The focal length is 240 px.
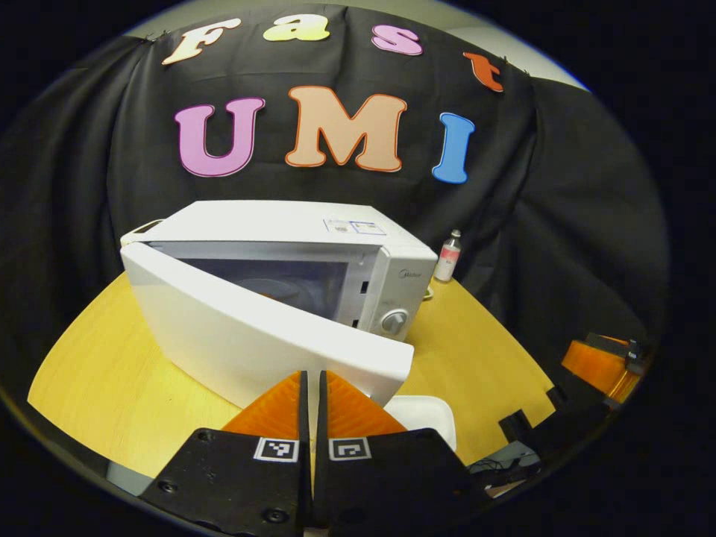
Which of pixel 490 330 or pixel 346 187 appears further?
pixel 346 187

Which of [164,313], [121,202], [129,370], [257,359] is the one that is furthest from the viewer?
[121,202]

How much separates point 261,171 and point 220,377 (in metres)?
0.634

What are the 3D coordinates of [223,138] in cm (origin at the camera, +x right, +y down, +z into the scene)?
(-38.3, -45.9, 53.5)

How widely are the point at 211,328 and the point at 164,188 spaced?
0.751 metres

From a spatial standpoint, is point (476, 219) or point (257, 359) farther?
point (476, 219)

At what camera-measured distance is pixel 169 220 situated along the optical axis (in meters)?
0.272

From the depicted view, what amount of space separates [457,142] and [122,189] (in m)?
1.171

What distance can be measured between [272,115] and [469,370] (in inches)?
34.03

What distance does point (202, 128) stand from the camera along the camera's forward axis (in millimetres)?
498

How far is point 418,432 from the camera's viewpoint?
7.0 centimetres

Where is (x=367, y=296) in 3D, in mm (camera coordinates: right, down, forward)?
(13, 43, 325)

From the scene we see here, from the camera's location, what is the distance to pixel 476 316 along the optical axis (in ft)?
1.845

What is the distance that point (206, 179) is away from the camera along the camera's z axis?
1.936 feet

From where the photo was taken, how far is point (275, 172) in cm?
62.0

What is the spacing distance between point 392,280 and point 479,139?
754mm

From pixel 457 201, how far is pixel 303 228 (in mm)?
641

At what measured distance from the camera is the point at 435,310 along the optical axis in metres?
0.570

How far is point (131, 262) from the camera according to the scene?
0.549 feet

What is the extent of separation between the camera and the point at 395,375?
4.99 inches

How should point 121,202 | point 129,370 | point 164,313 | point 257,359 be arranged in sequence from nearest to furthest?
point 257,359, point 164,313, point 129,370, point 121,202

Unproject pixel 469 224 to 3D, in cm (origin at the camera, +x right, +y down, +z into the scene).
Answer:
(41.7, -18.2, 79.9)

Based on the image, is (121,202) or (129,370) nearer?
(129,370)
